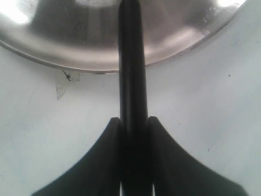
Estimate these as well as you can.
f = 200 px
[request] what's the gap in depth from point (181, 178) to the small thin scrap seen at (61, 84)
Round it.
[reply] 0.10 metres
[request] Find the distance between point (131, 100) and the camera. Round it.
[reply] 0.11 metres
[request] Say the depth of point (31, 54). Round it.
[reply] 0.15 metres
[request] Tell me if point (183, 67) is beyond 0.31 metres from the camera. Yes or no?
[reply] no
[request] Say the depth of point (228, 97). Round it.
[reply] 0.17 metres
[request] Judging from the image, how far is the small thin scrap seen at (61, 84) from point (131, 100)? Round it.
[reply] 0.08 metres
[request] Point (18, 114) to point (228, 97), how far? Round it.
[reply] 0.18 metres
